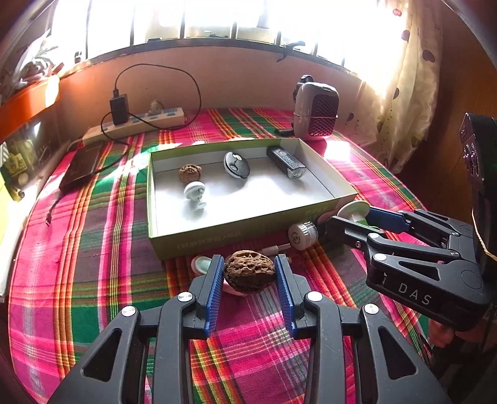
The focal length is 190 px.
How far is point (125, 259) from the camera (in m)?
0.157
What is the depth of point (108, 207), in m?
0.197
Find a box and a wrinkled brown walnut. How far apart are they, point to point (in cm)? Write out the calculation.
Box: at (263, 204), depth ≈ 23.1 cm
Wrinkled brown walnut: at (249, 271), depth ≈ 10.2 cm
Gap in the image plane ≈ 4.6 cm
Depth gap = 23.1 - 10.2 = 12.9 cm
Straight-line distance = sqrt(gap in the image plane^2 + depth gap^2) = sqrt(4.6^2 + 12.9^2) = 13.7 cm
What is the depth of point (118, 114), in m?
0.314
